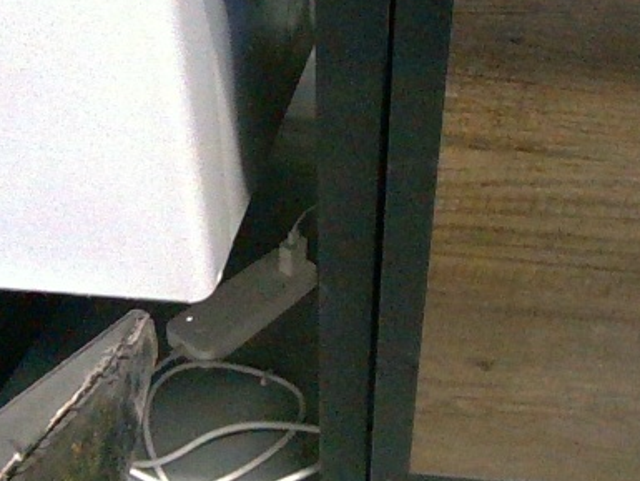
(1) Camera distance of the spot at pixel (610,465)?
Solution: The z-distance from the camera to the spot at pixel (610,465) is 50.8 centimetres.
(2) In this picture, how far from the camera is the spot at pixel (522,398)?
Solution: The z-distance from the camera to the spot at pixel (522,398) is 47.5 centimetres.
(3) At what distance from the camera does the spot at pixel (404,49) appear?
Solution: From the lens, the spot at pixel (404,49) is about 32.3 centimetres away.
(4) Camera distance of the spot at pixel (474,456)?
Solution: The spot at pixel (474,456) lies at roughly 52.6 centimetres from the camera.
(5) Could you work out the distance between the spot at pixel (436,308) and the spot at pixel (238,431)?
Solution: Between the spot at pixel (436,308) and the spot at pixel (238,431), the distance is 36.1 centimetres.
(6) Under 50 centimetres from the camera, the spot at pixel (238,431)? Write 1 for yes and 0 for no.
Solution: 0
